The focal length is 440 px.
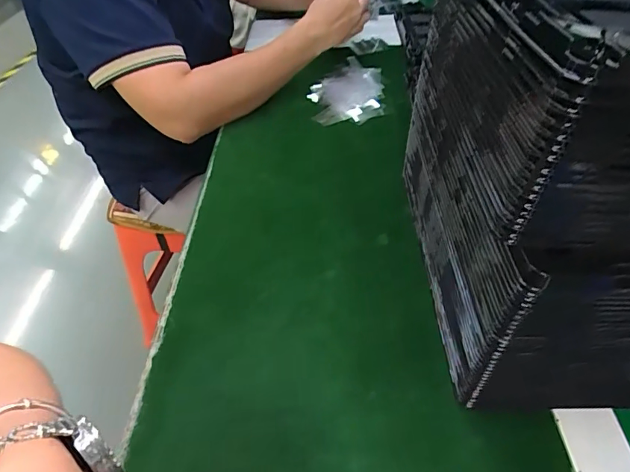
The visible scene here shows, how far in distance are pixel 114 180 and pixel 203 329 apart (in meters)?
0.554

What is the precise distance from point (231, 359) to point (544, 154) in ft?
0.894

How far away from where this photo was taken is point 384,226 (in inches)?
17.68

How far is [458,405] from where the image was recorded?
0.314 meters

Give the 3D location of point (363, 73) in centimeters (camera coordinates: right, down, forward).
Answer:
(7.5, -25.4, 68.8)

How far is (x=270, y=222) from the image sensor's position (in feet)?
1.531

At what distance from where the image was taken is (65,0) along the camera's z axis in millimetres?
530

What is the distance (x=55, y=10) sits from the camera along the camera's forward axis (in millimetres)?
543

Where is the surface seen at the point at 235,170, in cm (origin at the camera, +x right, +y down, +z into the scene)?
(-9.3, -7.6, 51.5)

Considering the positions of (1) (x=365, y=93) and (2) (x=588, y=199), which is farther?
(1) (x=365, y=93)

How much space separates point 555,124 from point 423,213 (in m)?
0.227

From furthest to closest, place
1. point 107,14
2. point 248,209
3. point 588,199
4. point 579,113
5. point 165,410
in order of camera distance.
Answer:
point 107,14
point 248,209
point 165,410
point 588,199
point 579,113

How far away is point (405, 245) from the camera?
42.5 centimetres

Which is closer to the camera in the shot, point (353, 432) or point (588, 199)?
point (588, 199)

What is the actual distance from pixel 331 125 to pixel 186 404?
0.400m

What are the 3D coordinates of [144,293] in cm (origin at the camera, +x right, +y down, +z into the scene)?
(-39.4, 13.2, 101.8)

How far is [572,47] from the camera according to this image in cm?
16.5

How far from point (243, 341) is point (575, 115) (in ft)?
0.942

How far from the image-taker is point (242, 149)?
0.545m

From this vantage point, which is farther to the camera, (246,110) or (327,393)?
(246,110)

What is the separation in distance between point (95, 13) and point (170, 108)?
0.140 meters

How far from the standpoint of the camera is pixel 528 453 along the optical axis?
0.284m

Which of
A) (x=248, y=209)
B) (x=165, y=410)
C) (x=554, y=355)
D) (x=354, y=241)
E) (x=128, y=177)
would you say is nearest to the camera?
(x=554, y=355)
